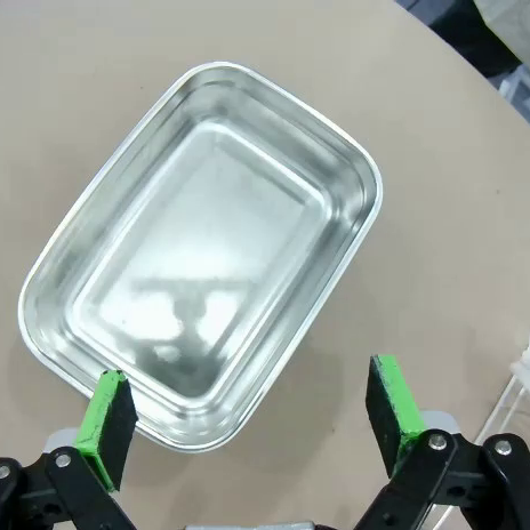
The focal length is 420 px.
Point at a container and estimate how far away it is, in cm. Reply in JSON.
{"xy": [186, 273], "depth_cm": 24.8}
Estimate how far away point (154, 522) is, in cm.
23.4
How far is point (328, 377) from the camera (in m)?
0.261
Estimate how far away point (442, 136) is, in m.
0.291
